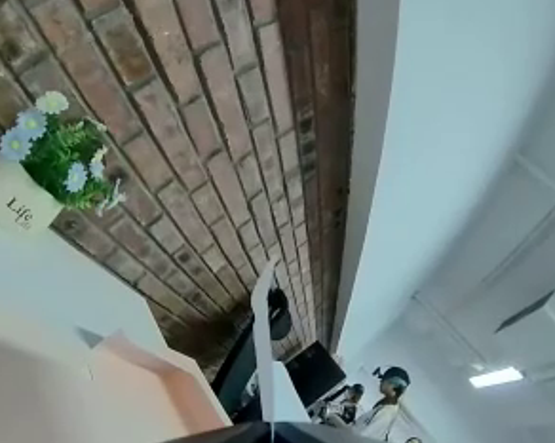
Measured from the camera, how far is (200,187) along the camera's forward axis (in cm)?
60.1

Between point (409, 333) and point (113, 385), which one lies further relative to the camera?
point (409, 333)

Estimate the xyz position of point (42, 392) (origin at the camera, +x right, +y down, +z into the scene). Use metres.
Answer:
(-0.217, 0.149, 0.184)

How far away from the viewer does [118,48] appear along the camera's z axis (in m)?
0.351

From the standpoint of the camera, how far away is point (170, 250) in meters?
0.650

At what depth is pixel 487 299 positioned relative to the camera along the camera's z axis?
2742 mm

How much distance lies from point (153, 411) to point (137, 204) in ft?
1.225

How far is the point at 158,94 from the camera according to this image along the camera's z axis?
16.96 inches

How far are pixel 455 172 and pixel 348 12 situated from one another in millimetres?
897

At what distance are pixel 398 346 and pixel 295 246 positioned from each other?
12.892ft

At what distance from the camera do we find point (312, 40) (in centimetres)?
54.2

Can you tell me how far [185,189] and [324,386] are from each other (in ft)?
5.776

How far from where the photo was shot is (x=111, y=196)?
1.178 ft

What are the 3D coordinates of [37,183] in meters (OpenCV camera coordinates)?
(-0.296, -0.059, 0.295)

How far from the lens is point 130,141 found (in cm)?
44.5

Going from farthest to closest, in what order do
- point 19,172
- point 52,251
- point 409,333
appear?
point 409,333, point 52,251, point 19,172

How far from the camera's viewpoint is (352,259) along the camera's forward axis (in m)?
1.177

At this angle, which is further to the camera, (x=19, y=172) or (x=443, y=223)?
(x=443, y=223)

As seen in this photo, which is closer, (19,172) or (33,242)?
(19,172)

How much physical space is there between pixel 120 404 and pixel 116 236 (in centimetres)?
34.4

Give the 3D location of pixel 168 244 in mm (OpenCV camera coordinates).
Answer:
(-253, 48, 635)

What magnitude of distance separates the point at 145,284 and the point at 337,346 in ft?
7.330

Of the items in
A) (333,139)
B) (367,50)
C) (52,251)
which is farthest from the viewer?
(333,139)
